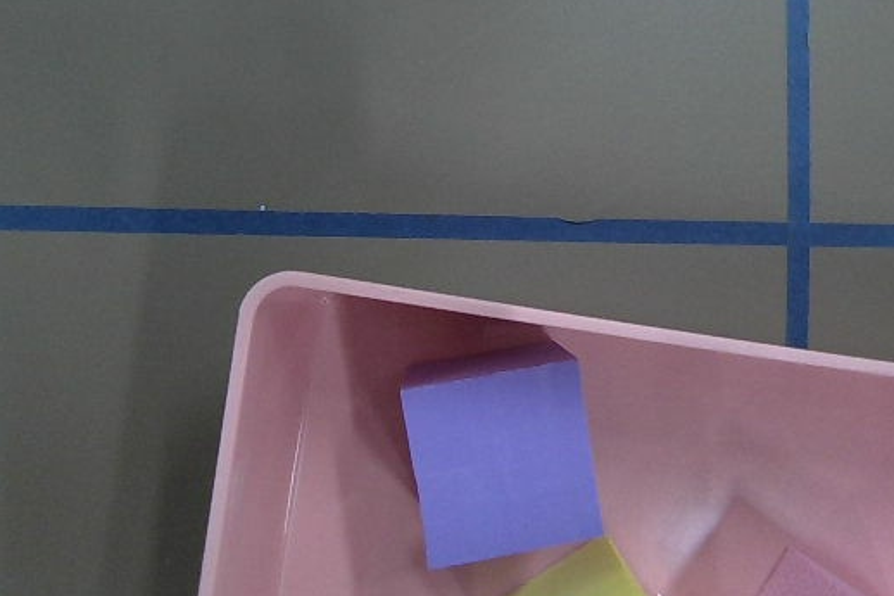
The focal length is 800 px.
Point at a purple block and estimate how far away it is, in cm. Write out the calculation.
Pixel: (497, 420)
Edges: (414, 467), (588, 440)
Apparent size = sqrt((588 - 414)**2 + (467 - 440)**2) = 176 px
True size ~ 6.0 cm
Depth = focal length * true size / apparent size = 800 * 6.0 / 176 = 27.3 cm
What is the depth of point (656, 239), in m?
0.340
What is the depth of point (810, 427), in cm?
34.1
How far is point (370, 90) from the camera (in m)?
0.330
